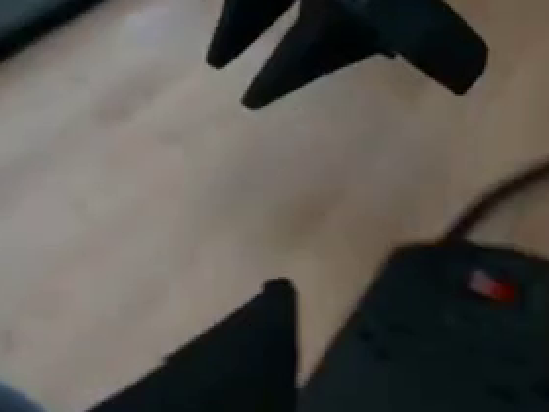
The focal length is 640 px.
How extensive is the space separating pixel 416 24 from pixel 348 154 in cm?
12.5

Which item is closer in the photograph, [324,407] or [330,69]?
[324,407]

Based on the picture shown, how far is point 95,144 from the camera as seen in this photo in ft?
1.39

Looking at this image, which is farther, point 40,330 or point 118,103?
point 118,103

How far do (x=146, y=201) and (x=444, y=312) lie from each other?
0.19 metres

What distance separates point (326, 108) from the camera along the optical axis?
0.40m

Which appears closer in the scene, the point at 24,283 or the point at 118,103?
the point at 24,283

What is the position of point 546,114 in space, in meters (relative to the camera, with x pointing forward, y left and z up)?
(0.356, -0.160, 0.054)

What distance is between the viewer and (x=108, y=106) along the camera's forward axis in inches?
17.95

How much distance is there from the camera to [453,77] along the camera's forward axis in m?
0.26

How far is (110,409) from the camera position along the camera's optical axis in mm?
67

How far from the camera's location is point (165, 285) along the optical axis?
0.32m

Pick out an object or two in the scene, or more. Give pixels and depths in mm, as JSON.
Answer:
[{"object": "red switch", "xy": [491, 289], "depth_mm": 250}]

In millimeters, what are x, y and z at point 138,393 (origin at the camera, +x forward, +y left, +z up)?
(70, 14, -20)

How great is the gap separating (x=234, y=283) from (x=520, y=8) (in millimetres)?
313

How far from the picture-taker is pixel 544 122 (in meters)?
0.35

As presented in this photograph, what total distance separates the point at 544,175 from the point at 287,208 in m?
0.14

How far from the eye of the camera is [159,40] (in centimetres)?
52.0
